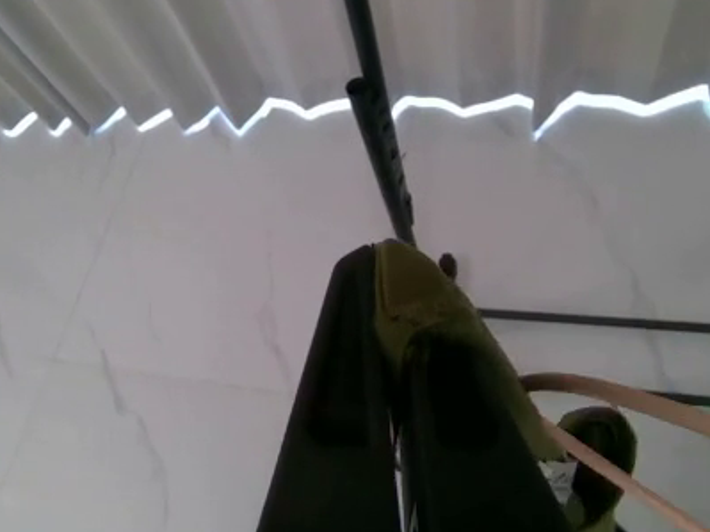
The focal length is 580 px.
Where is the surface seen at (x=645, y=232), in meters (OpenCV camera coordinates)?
(0.606, -0.070, 1.240)

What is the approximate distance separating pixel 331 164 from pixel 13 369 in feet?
3.073

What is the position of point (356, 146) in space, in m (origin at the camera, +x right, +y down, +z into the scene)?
(0.004, -0.301, 1.488)

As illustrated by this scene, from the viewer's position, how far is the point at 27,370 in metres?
1.365

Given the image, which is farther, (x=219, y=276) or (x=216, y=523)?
(x=219, y=276)

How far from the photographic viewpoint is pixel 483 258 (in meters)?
1.288

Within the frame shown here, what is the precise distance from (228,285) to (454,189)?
1.910 feet

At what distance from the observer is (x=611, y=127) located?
53.75 inches

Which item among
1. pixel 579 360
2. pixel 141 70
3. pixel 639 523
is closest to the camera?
pixel 639 523

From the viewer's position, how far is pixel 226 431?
121.3cm

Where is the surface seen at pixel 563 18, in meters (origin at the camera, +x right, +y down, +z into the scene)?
(0.430, -0.512, 1.230)

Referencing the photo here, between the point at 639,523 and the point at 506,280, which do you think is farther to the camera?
the point at 506,280

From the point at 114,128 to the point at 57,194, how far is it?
25.2cm

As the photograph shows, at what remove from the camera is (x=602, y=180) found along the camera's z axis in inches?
51.70

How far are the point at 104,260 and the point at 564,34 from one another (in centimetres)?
122.0

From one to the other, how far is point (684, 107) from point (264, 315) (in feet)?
3.479

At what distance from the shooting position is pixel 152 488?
1176mm

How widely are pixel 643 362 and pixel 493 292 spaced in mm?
311

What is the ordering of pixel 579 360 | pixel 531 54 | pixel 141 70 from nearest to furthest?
pixel 579 360 < pixel 531 54 < pixel 141 70

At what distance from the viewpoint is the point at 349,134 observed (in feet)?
4.948

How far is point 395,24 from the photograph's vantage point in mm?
1323

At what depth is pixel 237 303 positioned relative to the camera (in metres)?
1.354

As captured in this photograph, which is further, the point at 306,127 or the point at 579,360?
the point at 306,127
